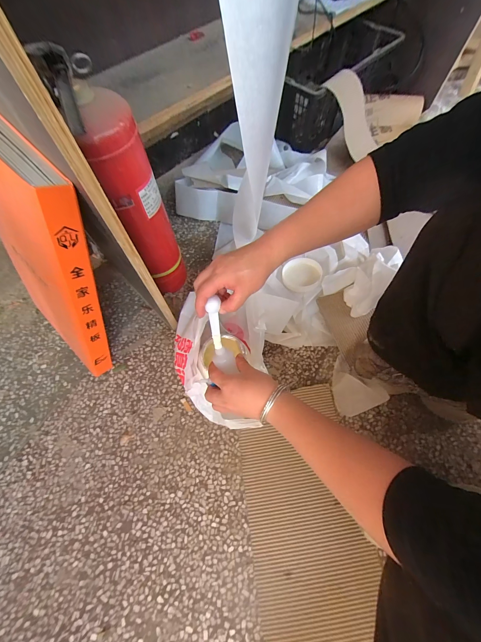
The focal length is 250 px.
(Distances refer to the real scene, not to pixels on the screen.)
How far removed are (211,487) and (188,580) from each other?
148 mm

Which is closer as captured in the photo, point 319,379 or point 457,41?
point 319,379

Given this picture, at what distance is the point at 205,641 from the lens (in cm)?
39.1

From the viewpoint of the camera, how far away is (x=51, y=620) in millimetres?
405

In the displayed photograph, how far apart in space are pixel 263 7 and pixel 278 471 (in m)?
0.66

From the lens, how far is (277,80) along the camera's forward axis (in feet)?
1.01

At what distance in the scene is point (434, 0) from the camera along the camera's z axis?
0.84m

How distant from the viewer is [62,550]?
44.6cm

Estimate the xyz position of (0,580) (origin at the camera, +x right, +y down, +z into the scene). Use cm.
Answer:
(-44.2, 48.0, 42.9)

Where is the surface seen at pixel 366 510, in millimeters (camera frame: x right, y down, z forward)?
(114, 174, 221)

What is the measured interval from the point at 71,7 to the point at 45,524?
1.23 m

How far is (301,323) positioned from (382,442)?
308 mm

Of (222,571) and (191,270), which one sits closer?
(222,571)

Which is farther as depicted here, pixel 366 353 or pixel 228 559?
pixel 366 353

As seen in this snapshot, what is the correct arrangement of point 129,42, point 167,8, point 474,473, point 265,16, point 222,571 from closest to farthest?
point 265,16, point 222,571, point 474,473, point 167,8, point 129,42

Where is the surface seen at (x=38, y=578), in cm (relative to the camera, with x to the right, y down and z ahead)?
(-37.2, 47.5, 42.8)

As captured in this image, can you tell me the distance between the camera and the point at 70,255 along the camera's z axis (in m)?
0.36

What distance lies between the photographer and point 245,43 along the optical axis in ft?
0.86

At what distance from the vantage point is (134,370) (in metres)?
0.59

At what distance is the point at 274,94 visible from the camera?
1.031 feet

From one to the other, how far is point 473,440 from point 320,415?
46.6cm

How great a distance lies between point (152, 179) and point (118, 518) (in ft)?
2.10

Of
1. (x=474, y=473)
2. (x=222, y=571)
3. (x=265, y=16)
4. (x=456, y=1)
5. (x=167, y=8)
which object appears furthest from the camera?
(x=456, y=1)
